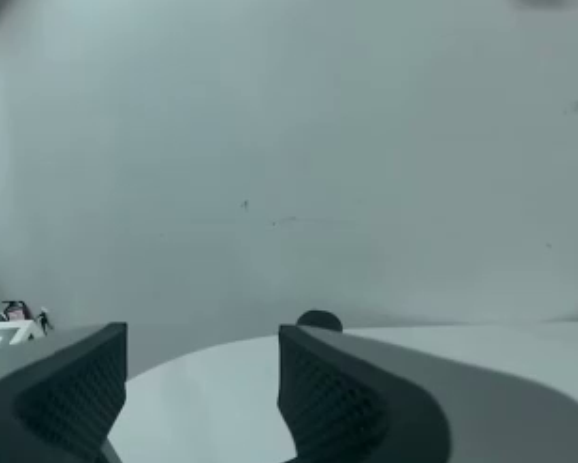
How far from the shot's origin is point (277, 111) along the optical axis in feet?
1.581

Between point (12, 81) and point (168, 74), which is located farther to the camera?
point (12, 81)

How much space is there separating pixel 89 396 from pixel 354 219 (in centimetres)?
45.8

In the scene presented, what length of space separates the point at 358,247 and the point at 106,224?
2.223 feet

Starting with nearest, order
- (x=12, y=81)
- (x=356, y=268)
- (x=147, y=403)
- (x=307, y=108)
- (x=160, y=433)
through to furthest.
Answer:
(x=160, y=433) < (x=147, y=403) < (x=307, y=108) < (x=356, y=268) < (x=12, y=81)

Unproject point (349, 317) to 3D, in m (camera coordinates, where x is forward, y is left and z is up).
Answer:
(0.539, -0.112, -0.155)

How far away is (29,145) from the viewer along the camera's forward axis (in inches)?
32.04

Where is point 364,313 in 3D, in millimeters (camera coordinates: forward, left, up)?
(529, -136, -145)

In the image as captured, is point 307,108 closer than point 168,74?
Yes

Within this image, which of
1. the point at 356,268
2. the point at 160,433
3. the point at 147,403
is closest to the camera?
the point at 160,433

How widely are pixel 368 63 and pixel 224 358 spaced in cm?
51.8

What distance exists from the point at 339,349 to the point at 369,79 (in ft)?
1.445

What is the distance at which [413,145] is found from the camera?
0.433 metres

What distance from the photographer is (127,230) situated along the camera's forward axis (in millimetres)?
688

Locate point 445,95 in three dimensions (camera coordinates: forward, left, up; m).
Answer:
(0.397, -0.243, 0.189)

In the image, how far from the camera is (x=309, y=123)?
1.546 ft

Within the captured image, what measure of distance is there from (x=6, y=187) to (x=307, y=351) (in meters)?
1.710

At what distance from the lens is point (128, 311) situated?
0.771 metres

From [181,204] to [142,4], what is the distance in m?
0.520

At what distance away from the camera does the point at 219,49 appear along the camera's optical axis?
1.568 feet

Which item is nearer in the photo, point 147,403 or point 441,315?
point 147,403

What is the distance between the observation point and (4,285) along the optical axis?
1297 millimetres

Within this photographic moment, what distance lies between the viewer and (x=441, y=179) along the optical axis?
434mm
